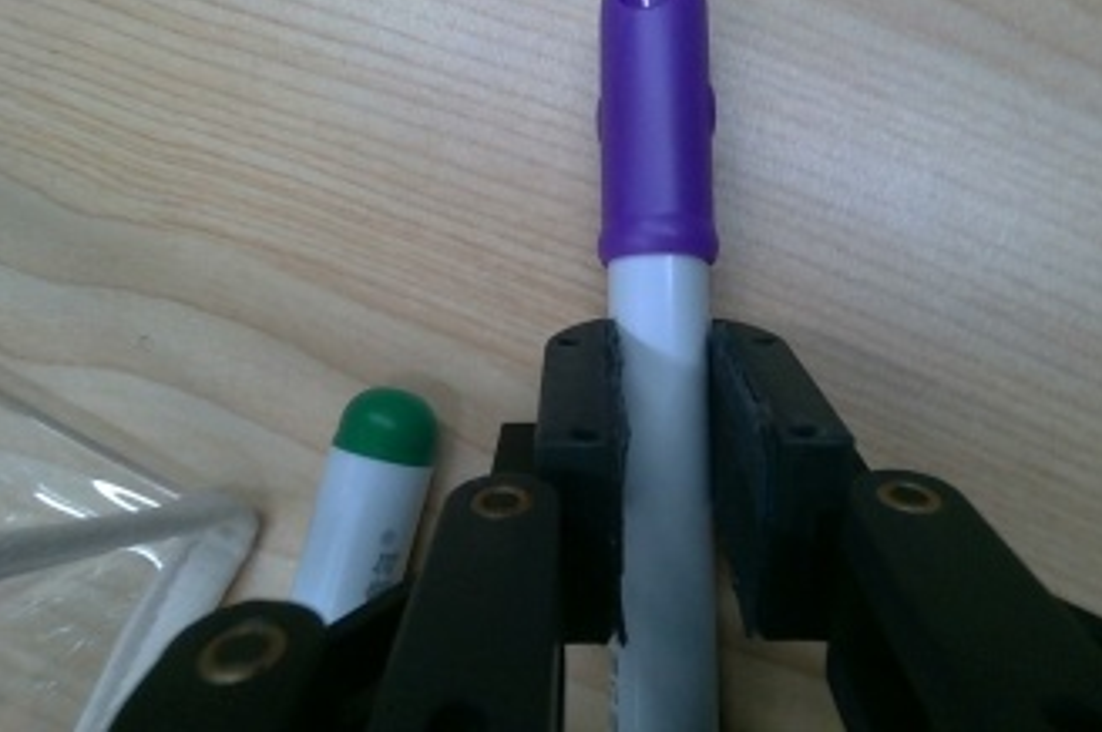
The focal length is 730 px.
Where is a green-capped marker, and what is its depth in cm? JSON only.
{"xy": [374, 481], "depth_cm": 10.3}
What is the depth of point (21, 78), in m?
0.133
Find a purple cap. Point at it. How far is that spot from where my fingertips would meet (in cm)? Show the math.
Where the fingertips would meet: at (654, 371), depth ≈ 11.2 cm
Purple cap: at (660, 112), depth ≈ 8.6 cm
Ahead = object depth - fingertip depth = 8.6 - 11.2 = -2.6 cm
Right of the fingertips ≈ -0.1 cm
Down from the fingertips ≈ -3.2 cm
Total distance = √(ahead² + right² + down²) = √((-2.6)² + (-0.1)² + (-3.2)²) = 4.1 cm
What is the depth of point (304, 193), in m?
0.125
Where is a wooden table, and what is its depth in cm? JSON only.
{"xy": [1066, 179], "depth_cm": 11.1}
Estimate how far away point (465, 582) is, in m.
0.059
